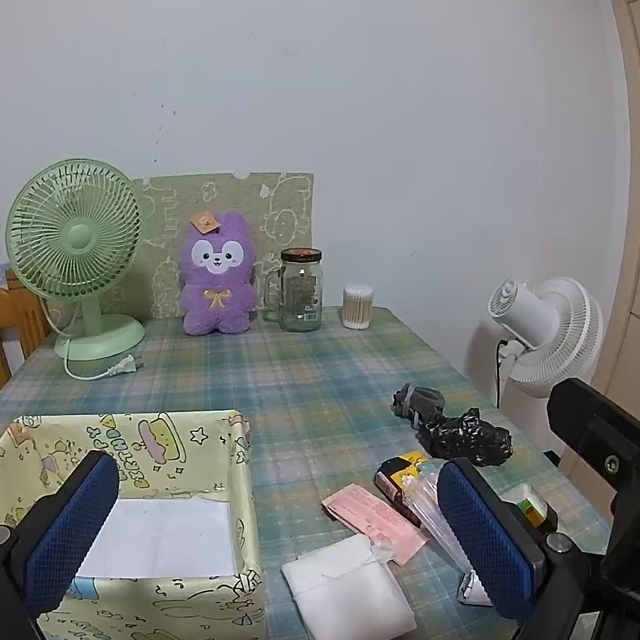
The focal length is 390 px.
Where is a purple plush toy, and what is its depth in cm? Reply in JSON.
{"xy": [217, 261], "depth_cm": 65.5}
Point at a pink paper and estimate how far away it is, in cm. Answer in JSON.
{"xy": [363, 513], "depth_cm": 30.2}
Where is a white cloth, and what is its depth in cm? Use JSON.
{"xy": [353, 606], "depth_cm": 20.8}
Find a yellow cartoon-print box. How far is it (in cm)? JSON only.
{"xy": [165, 453], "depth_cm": 29.2}
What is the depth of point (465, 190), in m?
0.75
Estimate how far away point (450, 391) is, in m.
0.50
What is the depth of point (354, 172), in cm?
70.5
